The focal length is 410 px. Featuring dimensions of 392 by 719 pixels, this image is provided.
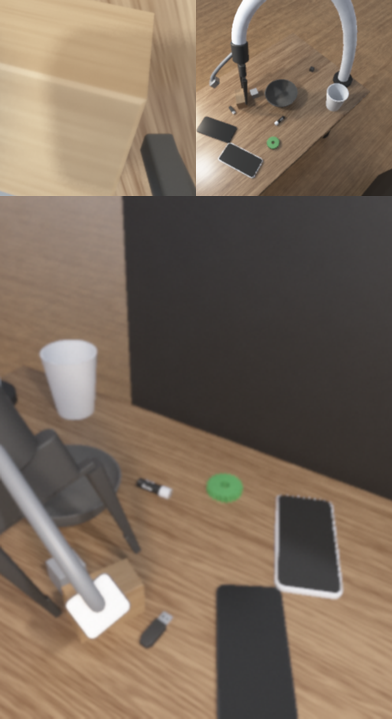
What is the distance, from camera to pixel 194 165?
0.513 feet

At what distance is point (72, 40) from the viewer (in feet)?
0.336

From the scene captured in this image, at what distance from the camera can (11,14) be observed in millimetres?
108

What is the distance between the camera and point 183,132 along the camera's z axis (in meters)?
0.149

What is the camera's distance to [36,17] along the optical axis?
0.109 meters

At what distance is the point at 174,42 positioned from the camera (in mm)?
132
